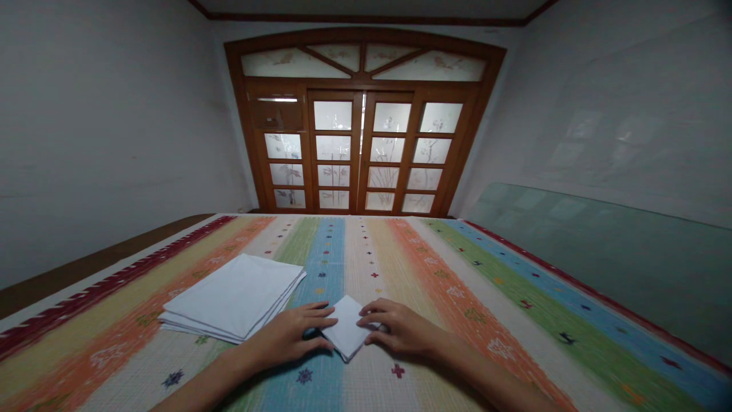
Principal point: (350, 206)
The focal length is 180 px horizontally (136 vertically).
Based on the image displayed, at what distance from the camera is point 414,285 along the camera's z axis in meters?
0.48

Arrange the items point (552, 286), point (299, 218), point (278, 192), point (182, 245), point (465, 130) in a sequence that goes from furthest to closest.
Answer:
1. point (278, 192)
2. point (465, 130)
3. point (299, 218)
4. point (182, 245)
5. point (552, 286)

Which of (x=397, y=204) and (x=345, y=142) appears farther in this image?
(x=397, y=204)

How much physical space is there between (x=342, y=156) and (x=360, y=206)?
37.49 inches

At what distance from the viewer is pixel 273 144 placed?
7.060 feet

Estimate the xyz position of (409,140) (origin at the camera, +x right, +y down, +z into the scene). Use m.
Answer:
(0.698, -1.036, 2.088)

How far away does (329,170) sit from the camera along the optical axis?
2281mm

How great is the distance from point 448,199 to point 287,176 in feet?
7.30

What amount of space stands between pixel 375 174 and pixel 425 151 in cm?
68.4

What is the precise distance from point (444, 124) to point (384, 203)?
140.5 centimetres

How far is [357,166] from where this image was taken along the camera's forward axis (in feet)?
7.32

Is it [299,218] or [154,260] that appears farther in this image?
[299,218]

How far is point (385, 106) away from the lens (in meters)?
1.92

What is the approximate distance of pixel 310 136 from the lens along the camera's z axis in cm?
204.5

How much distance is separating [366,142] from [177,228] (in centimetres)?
199.2

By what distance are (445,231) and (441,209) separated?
1946 millimetres

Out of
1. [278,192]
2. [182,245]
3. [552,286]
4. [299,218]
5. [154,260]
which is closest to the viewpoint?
[552,286]

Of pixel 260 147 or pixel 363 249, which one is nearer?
pixel 363 249

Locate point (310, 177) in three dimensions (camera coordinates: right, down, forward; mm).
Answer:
(-526, -514, 2336)

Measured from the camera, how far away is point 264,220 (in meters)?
0.89

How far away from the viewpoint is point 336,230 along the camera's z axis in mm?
784

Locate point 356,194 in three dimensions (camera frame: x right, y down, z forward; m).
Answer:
(0.091, -0.236, 2.446)

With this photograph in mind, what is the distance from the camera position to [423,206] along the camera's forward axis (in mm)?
2549
